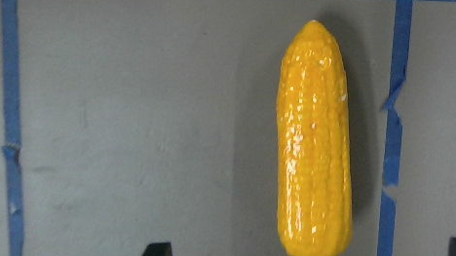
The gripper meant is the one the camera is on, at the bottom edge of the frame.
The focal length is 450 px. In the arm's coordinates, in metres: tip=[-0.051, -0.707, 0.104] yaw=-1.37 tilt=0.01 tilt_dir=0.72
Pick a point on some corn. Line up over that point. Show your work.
Corn: at (314, 216)
Where the gripper would land: (299, 190)
Offset right in the image ≈ 0.009 m
Offset up in the image ≈ -0.013 m
Image right, in the arm's axes = (cos(yaw), sin(yaw)) = (cos(-1.37), sin(-1.37)) = (0.199, -0.980)
Image up, in the arm's axes = (-sin(yaw), cos(yaw)) = (0.980, 0.199)
Move = offset right × image right + offset up × image up = 0.009 × (0.199, -0.980) + (-0.013) × (0.980, 0.199) = (-0.011, -0.011) m
New position = tip + move = (-0.051, -0.707) + (-0.011, -0.011) = (-0.062, -0.718) m
Distance to move = √((-0.011)² + (-0.011)²) = 0.016 m
Lined up before the move (within 0.02 m)? 0.016 < 0.02, so yes
